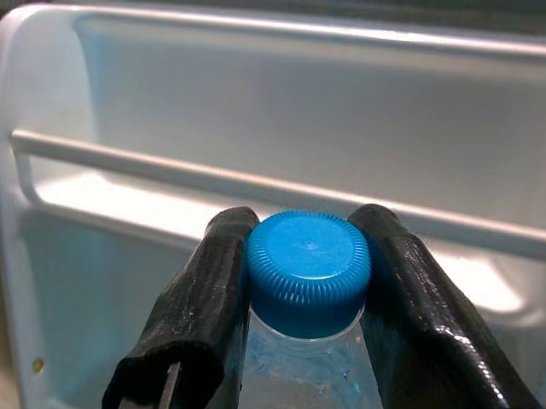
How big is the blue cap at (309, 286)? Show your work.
Physical size ≈ 3.0 cm
Edge pixels: (309, 211), (309, 337)
Size in the image = 337 − 211 = 126 px
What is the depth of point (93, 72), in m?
0.27
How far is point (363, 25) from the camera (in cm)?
20.8
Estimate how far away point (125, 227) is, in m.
0.22
